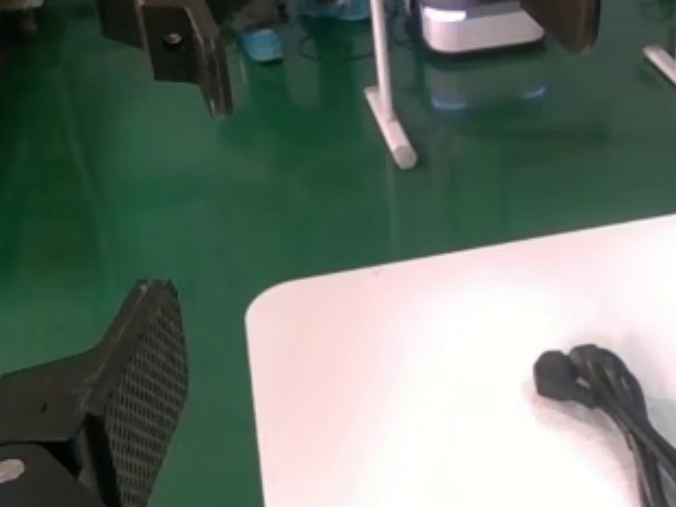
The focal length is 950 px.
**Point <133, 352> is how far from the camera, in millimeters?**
128 mm

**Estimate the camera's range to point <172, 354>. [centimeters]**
14.4 cm

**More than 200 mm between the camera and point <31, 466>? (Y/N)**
N

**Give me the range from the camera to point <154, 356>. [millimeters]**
137 mm

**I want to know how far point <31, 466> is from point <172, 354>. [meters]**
0.044 m

